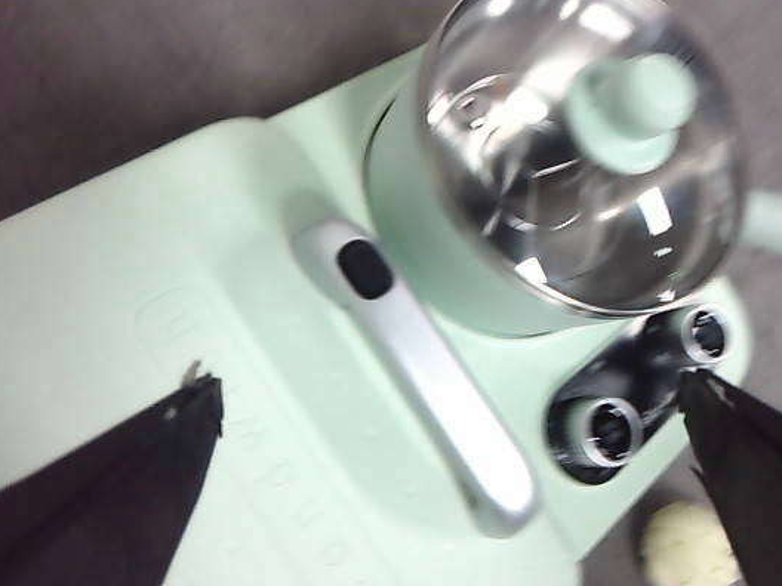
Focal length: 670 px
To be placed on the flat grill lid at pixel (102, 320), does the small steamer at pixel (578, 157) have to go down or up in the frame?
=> down
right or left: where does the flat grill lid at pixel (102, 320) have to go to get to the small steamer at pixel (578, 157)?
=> right
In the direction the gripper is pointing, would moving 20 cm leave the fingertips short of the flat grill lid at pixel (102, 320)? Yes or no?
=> No
